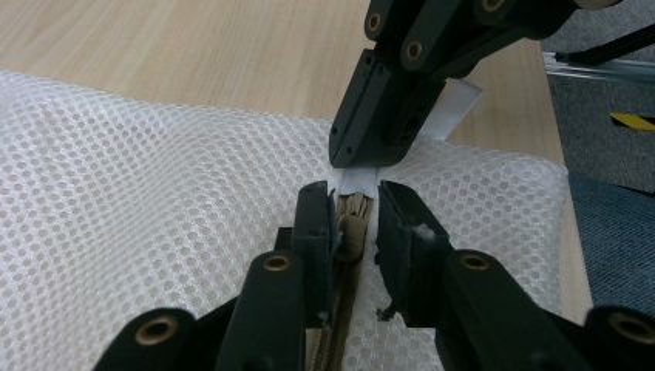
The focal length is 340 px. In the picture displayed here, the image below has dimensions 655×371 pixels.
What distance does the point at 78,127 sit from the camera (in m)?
0.137

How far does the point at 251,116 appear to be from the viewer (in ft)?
0.447

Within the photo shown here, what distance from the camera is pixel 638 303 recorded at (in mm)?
149

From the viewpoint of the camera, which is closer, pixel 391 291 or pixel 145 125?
pixel 391 291

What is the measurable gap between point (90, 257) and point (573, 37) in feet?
4.510

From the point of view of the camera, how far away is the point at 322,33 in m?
0.177

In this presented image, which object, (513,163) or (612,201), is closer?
(513,163)

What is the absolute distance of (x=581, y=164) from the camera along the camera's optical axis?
0.852 m

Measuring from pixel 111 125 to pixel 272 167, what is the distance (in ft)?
0.238

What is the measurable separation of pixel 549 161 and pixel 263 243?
0.102 m

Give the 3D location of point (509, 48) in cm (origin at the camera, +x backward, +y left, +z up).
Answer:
(-17.0, -9.2, 7.0)

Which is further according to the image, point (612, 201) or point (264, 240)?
point (612, 201)

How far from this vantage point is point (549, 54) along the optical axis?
1.009 meters

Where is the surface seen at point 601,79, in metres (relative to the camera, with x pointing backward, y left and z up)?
(-0.986, -0.812, 0.315)

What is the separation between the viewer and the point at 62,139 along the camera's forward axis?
134 mm

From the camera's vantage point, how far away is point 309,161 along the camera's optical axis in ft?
0.414
